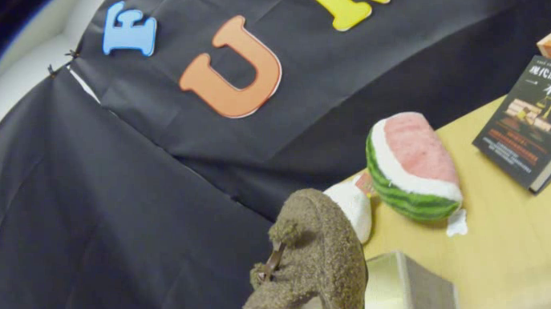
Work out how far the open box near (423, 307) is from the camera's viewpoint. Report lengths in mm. Maybe 175 millimetres.
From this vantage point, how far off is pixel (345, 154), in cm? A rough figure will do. Looks like 81 centimetres.
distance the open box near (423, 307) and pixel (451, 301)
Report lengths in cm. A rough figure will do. ~12 centimetres
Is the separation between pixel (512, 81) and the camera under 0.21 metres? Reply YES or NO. NO.
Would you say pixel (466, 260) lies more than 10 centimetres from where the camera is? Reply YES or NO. YES.
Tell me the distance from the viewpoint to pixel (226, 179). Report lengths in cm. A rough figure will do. It's about 98 centimetres away.
